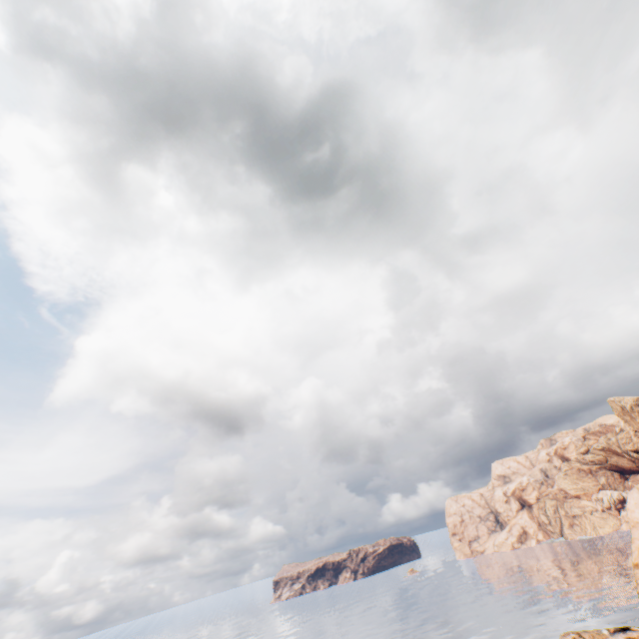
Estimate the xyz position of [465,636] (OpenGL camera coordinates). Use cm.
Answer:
(3296, -7144, -7200)

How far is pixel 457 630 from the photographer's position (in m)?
76.6

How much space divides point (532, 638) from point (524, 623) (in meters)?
9.33

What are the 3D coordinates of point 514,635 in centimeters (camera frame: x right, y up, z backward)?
(4028, -6522, -6594)

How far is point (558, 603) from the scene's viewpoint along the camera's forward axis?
75.6 meters

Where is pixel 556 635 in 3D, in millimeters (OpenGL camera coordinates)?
(45413, -60518, -61188)

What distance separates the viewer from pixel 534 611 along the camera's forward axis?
7500 cm

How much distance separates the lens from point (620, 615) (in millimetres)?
61938

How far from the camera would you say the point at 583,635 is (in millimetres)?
20219

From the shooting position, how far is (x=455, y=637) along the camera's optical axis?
72938mm

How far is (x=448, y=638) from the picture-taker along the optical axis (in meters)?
73.5

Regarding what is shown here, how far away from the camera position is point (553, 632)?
62.7 m

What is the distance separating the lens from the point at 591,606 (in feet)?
227

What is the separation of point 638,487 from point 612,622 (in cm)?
2525
